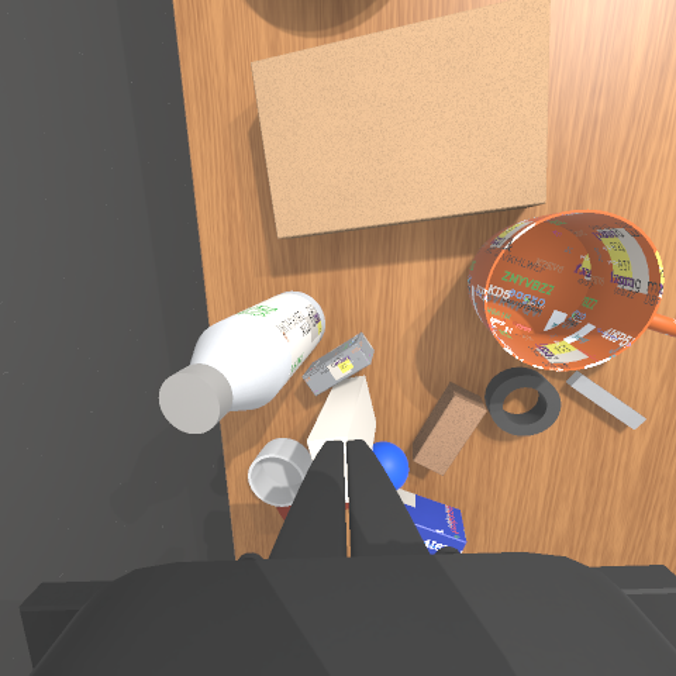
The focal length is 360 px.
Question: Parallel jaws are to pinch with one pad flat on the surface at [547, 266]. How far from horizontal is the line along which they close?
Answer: about 90°

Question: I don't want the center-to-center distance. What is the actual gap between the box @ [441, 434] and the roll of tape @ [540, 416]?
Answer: about 0.4 centimetres

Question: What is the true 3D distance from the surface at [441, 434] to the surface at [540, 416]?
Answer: about 7.9 centimetres

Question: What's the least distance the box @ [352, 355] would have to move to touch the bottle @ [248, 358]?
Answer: about 1.1 centimetres

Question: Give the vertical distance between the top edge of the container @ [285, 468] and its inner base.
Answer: about 2.6 centimetres

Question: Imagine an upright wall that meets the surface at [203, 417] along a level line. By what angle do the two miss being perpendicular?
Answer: about 0°

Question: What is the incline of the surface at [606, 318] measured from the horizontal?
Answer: about 88°

